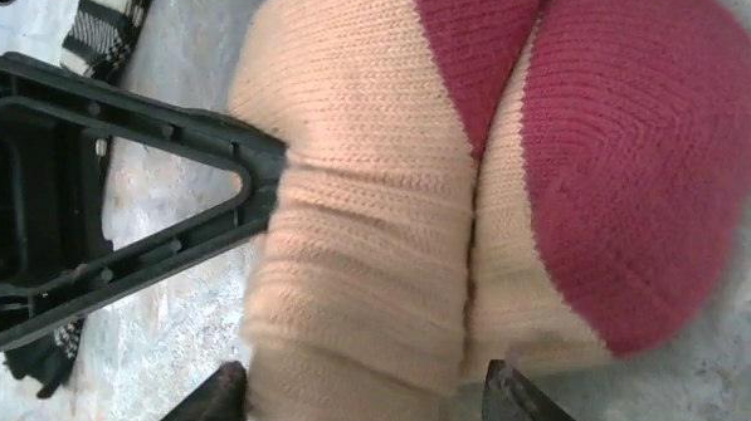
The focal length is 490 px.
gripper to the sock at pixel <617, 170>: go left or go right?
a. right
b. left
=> a.
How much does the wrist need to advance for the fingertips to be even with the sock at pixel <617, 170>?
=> 0.5 cm
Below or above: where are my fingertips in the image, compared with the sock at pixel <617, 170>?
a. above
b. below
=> b.
